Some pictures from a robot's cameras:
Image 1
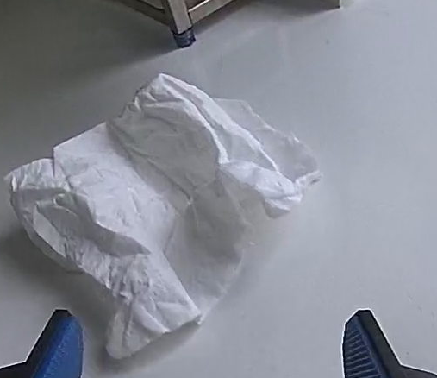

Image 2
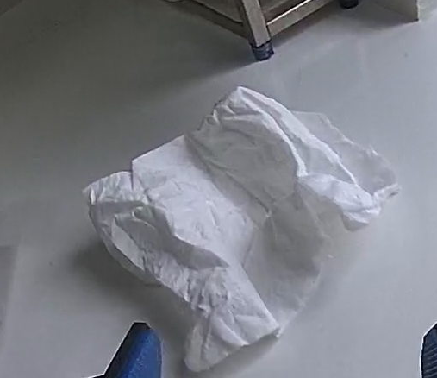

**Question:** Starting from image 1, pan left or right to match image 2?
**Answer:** left

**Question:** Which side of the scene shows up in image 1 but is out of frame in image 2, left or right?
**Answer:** right

